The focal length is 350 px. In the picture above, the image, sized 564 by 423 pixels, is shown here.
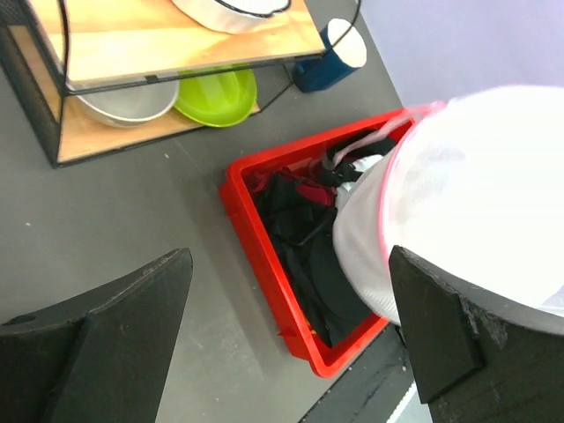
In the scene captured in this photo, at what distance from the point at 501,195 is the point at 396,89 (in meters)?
0.72

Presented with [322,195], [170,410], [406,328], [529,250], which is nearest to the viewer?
[406,328]

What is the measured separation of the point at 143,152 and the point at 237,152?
0.444 ft

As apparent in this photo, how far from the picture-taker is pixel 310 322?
445 millimetres

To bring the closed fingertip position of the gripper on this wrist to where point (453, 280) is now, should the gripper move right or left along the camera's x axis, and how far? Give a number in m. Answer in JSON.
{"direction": "right", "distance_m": 0.050}

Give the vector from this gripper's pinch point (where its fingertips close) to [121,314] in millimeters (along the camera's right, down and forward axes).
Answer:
(-44, 8, -60)

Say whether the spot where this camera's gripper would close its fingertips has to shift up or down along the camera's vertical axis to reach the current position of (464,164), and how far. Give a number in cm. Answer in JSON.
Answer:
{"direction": "up", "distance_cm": 4.8}

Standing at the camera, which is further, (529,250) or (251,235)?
(251,235)

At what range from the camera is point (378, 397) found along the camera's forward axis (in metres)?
0.56

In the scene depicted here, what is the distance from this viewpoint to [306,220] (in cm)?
44.9

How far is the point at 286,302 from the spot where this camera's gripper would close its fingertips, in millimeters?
279

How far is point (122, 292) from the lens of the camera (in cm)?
9.5

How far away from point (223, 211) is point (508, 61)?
25.13 inches

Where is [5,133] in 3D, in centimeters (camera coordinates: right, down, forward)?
(-28.9, -8.1, 35.0)

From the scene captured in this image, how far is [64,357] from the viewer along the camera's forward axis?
68 millimetres

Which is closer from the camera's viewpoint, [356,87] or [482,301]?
[482,301]

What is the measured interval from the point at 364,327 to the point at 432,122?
35.4cm

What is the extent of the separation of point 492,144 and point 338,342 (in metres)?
0.31

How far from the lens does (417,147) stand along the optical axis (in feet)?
0.70

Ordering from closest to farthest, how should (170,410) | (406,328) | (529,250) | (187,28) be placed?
(406,328), (529,250), (187,28), (170,410)

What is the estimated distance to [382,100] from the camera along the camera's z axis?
764 millimetres

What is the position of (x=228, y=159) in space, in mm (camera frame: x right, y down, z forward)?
(-84, -77, 500)

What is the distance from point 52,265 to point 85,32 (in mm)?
230

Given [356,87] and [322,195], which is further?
[356,87]

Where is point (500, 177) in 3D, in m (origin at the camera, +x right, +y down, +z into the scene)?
(0.131, -0.021, 0.208)

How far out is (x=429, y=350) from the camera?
0.349ft

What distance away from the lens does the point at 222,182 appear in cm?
48.6
